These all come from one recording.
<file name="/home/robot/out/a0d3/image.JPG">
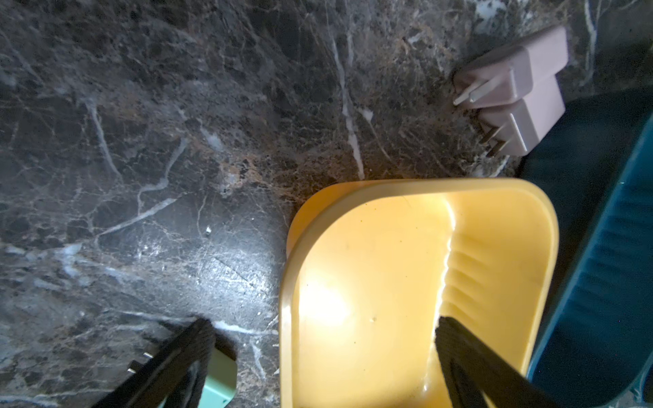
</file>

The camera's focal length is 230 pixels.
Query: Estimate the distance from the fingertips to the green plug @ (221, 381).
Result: The green plug @ (221, 381) is 10.1cm away.
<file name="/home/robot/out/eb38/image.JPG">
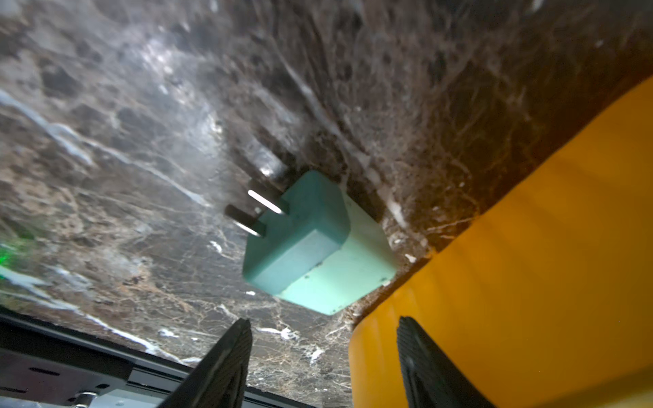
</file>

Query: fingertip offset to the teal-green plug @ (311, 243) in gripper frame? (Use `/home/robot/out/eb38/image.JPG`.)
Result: Shift 0.3cm to the left, 4.5cm up and 0.5cm back.
